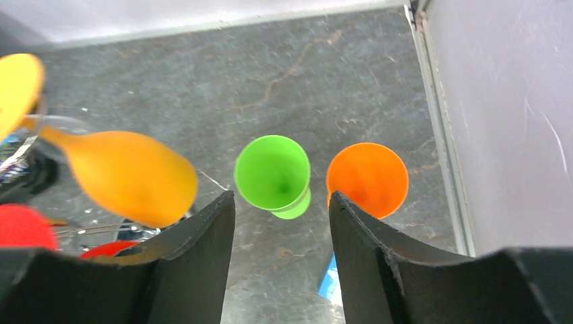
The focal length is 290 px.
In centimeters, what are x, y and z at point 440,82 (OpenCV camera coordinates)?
(27.1, -14.1, 50.5)

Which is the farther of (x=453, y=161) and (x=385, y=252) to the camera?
(x=453, y=161)

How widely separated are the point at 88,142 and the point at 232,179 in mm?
281

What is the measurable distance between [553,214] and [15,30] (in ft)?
3.136

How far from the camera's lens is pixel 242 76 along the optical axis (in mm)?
544

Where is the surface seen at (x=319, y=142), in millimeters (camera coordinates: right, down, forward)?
(59, -35, 493)

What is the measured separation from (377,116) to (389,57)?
118mm

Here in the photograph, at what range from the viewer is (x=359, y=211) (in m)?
0.110

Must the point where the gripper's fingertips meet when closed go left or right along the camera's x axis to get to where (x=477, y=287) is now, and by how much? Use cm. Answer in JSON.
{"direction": "right", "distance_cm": 2.8}

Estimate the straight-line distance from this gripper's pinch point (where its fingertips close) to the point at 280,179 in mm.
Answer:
266

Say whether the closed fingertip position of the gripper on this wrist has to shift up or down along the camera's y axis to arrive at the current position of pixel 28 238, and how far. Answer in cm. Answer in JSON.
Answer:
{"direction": "down", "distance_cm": 2.2}

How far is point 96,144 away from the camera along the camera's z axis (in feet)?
0.743

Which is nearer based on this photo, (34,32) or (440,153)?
(440,153)

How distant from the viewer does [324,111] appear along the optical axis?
508mm

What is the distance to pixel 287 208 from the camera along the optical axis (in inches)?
12.66

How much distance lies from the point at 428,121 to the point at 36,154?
672 mm

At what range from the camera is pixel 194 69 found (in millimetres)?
561

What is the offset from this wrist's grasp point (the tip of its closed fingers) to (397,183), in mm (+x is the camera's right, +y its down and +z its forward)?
(123, 6, 164)

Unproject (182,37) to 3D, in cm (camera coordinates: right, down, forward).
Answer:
(-20.7, -25.3, 58.5)

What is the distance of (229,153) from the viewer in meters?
0.506

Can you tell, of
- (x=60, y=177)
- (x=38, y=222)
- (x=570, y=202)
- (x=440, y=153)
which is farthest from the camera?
(x=60, y=177)

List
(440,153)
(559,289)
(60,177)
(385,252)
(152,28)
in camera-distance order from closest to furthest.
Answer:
(559,289) < (385,252) < (440,153) < (60,177) < (152,28)

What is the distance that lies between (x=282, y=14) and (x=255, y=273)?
1.577 ft

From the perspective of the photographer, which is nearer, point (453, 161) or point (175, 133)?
point (453, 161)

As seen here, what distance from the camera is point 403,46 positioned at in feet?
1.717

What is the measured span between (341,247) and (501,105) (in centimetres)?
37.8

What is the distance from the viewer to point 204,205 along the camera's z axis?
486 millimetres
